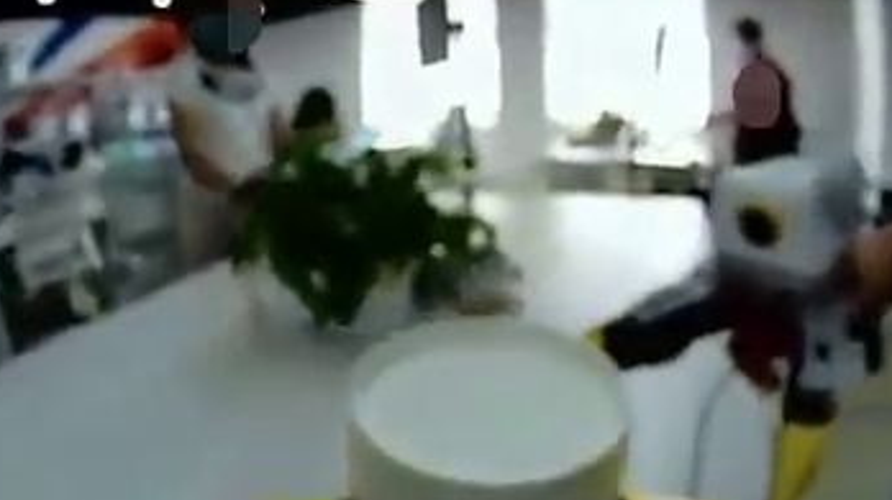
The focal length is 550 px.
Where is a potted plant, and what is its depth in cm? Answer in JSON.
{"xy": [347, 229], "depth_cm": 69.4}
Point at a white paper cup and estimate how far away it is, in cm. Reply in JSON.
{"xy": [490, 421], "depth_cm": 9.1}
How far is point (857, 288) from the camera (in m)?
0.254
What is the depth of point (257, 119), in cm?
149.6
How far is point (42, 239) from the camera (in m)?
2.116
